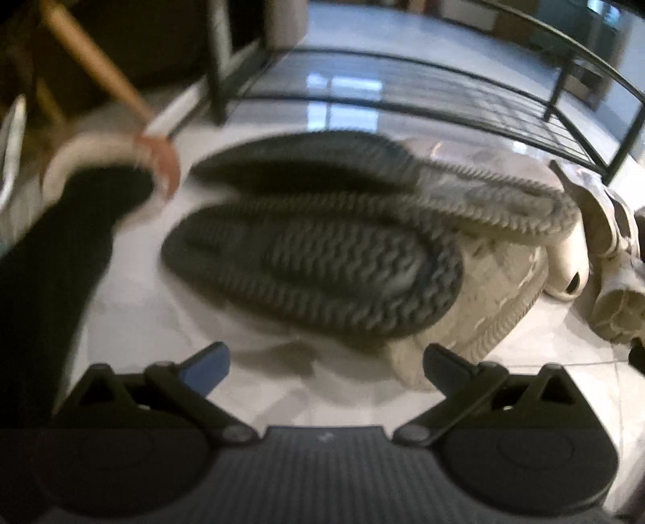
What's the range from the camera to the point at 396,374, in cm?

17.3 cm.

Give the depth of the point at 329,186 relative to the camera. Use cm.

25.4 cm.

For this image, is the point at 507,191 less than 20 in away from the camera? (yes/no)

Yes.

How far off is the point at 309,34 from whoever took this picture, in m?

0.921 m.

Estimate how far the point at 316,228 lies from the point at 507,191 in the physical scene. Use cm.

16.8 cm.

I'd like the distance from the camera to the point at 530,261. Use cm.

24.0 cm.

